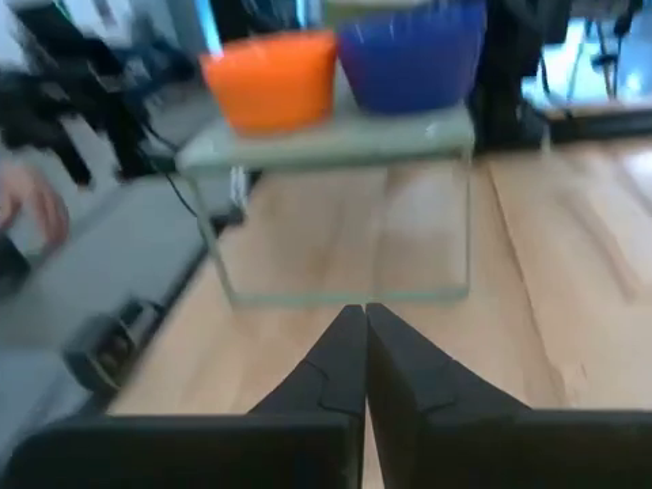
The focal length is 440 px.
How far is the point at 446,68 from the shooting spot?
340mm

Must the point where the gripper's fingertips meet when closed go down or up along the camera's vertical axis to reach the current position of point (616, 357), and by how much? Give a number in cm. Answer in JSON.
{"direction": "down", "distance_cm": 6.3}

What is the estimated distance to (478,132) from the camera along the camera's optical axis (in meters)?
0.650

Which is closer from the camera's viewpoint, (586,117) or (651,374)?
(651,374)

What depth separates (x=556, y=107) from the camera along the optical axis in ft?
2.152

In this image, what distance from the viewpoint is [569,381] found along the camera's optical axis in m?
0.309

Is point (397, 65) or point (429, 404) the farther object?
point (397, 65)

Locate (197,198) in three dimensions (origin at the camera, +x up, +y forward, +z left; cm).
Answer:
(4.0, 38.9, 11.3)

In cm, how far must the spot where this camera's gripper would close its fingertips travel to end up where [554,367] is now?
27.2

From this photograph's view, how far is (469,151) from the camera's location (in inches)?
12.81

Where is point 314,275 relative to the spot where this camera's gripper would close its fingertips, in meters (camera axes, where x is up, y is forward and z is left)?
(-0.012, 0.353, 0.022)

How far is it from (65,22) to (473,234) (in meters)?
0.672

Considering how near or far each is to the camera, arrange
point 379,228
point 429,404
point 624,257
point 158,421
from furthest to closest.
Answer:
point 379,228, point 624,257, point 429,404, point 158,421

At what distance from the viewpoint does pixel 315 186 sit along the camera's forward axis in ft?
2.118

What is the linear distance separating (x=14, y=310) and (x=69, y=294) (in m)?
0.263

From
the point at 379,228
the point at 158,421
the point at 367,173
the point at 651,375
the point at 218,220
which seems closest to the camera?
the point at 158,421

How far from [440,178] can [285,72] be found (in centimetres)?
31.2

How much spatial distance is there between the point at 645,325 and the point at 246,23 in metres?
0.578

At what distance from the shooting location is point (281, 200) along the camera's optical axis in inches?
24.52

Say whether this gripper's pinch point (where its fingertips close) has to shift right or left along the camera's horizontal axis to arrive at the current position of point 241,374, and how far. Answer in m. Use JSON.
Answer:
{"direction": "left", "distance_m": 0.080}

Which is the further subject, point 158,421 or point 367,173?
point 367,173

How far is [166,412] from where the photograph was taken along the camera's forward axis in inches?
13.39

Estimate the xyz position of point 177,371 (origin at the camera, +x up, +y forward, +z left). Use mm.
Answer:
(-109, 375, 127)

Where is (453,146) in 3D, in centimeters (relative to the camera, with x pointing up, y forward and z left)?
(7.1, 32.0, -9.2)

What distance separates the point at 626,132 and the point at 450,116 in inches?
16.49

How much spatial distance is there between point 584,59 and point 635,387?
3.940 ft

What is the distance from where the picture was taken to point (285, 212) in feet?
1.945
